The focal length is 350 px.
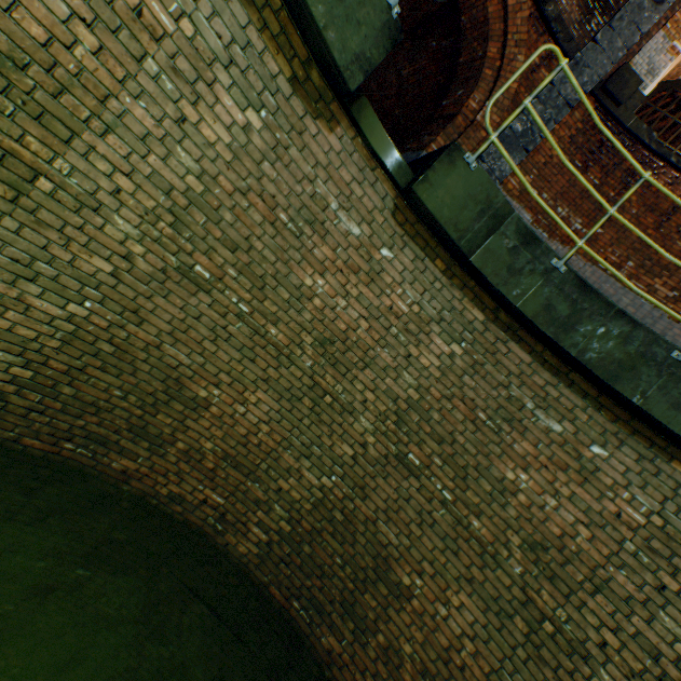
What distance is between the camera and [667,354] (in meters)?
3.40

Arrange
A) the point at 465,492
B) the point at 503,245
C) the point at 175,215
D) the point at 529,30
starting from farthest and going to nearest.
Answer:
the point at 529,30 → the point at 465,492 → the point at 503,245 → the point at 175,215

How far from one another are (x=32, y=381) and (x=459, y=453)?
4301 mm

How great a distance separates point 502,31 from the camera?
6431 mm

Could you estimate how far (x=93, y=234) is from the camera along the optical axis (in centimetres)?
271

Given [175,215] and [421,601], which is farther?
[421,601]

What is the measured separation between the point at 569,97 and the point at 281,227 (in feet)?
23.1

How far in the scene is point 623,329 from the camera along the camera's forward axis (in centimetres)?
353

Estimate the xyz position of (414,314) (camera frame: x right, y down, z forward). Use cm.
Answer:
(86, -30, 400)

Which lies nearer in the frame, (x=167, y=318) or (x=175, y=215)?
(x=175, y=215)

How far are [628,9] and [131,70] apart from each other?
30.5 feet

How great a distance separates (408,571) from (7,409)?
4.30 m

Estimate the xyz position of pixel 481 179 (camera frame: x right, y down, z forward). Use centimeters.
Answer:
(143, -162, 349)

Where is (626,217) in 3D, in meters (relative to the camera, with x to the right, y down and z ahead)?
(5.70, -2.45, 6.89)

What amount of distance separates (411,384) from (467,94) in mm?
6191

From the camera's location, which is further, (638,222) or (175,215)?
(638,222)

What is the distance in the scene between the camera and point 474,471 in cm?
391

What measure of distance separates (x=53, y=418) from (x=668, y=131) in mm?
17029

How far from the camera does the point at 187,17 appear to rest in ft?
7.67

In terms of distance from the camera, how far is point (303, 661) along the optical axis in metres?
3.96

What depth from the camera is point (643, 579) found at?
125 inches

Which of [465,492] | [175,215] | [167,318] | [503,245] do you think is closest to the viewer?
[175,215]

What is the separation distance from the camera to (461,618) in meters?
3.62
